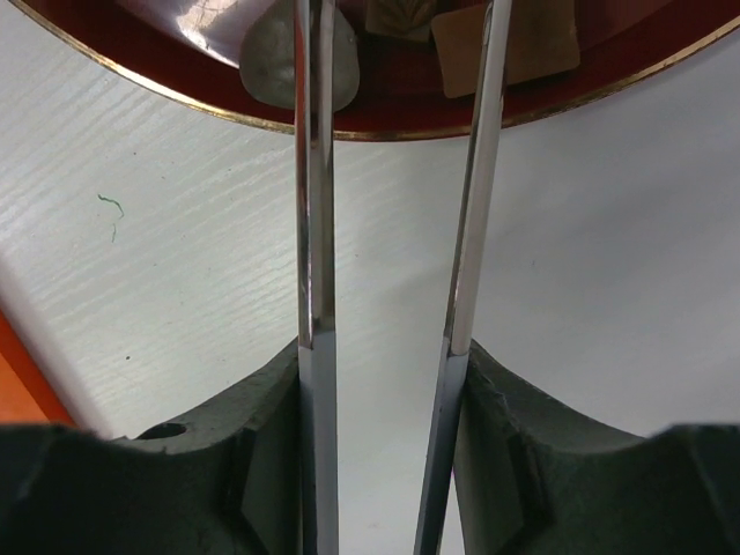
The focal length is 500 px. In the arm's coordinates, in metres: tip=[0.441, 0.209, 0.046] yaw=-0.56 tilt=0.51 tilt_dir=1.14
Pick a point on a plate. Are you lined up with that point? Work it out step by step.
Plate: at (641, 35)
Where the gripper would land: (390, 288)
Gap right in the picture ≈ 0.067 m
Gap up in the picture ≈ 0.082 m
Picture right, in the arm's axes = (cos(yaw), sin(yaw)) = (cos(-0.56), sin(-0.56)) = (0.847, -0.531)
Picture up, in the arm's axes = (-sin(yaw), cos(yaw)) = (0.531, 0.847)
Move = gap right × picture right + gap up × picture up = 0.067 × (0.847, -0.531) + 0.082 × (0.531, 0.847) = (0.100, 0.034) m
New position = tip + move = (0.441, 0.209) + (0.100, 0.034) = (0.541, 0.243) m
Length of the move = √(0.100² + 0.034²) = 0.106 m
Lined up (within 0.02 m)? 0.106 ≥ 0.02, so no
